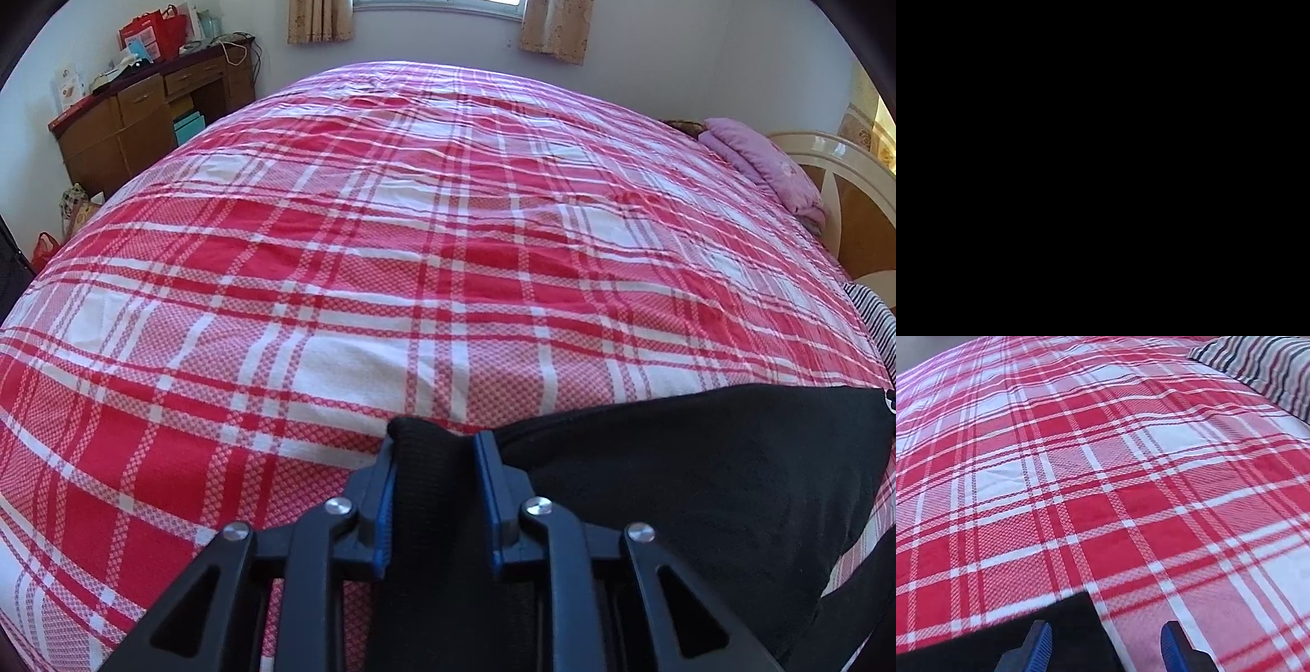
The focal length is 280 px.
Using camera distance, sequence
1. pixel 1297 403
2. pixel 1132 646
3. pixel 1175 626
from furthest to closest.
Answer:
pixel 1297 403 > pixel 1132 646 > pixel 1175 626

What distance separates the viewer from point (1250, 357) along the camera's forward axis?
0.32 m

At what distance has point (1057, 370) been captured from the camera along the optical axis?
0.38 m

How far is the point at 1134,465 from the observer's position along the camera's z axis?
21.0cm

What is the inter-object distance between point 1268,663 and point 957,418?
0.40 m

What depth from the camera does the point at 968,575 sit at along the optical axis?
0.508ft

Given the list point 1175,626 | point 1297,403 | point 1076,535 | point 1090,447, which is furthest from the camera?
point 1297,403

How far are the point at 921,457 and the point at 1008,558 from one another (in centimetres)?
20.4

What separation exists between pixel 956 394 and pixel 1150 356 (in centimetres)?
31.8

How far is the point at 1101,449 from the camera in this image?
0.23 metres

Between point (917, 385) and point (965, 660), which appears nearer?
point (965, 660)

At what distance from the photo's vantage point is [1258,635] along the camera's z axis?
0.11 meters

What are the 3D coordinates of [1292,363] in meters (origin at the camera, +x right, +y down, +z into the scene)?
(0.245, -0.203, 0.264)

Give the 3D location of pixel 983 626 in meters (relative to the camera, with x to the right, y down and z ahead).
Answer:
(-0.066, 0.065, 0.128)

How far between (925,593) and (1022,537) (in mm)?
79

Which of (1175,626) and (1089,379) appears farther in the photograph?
(1089,379)

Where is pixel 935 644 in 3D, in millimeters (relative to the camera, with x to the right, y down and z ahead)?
(-95, 73, 116)

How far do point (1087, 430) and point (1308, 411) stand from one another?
0.27 metres

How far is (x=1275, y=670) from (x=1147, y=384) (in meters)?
0.31

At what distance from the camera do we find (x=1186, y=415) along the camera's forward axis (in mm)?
258

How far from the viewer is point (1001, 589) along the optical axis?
0.478 ft

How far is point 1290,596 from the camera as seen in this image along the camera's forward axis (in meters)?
0.12

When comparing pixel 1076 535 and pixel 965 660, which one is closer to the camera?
pixel 965 660
